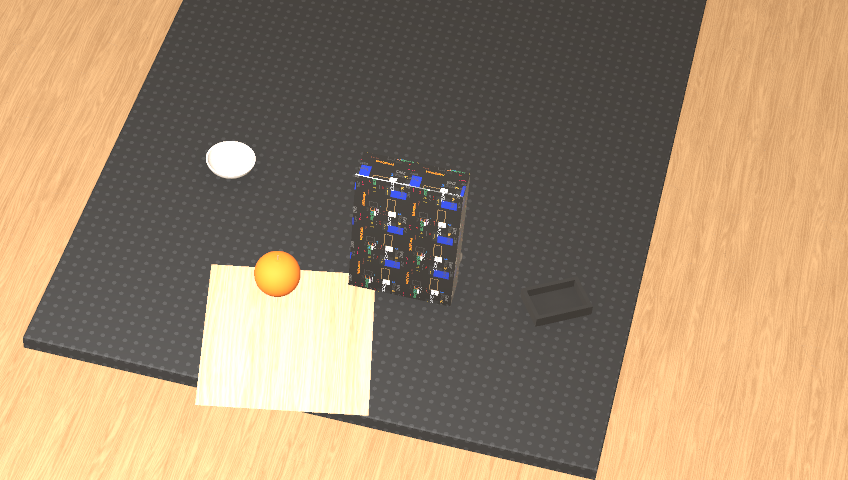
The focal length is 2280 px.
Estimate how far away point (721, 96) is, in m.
5.342
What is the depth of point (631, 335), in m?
4.826
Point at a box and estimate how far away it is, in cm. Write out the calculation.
Position in the image: (407, 228)
Endpoints: (353, 218), (461, 239)
Size in the image = √((461 - 353)² + (239 - 218)²) = 110 px
Actual size ≈ 18.5 cm
Depth = focal length · actual size / size in the image = 2280 · 18.5 / 110 = 383.5 cm
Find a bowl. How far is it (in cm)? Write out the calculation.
Position in the image: (230, 159)
Endpoints: (206, 160), (255, 160)
Size in the image = 255 - 206 = 49 px
Actual size ≈ 8.8 cm
Depth = focal length · actual size / size in the image = 2280 · 8.8 / 49 = 409.5 cm
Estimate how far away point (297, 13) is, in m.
4.402
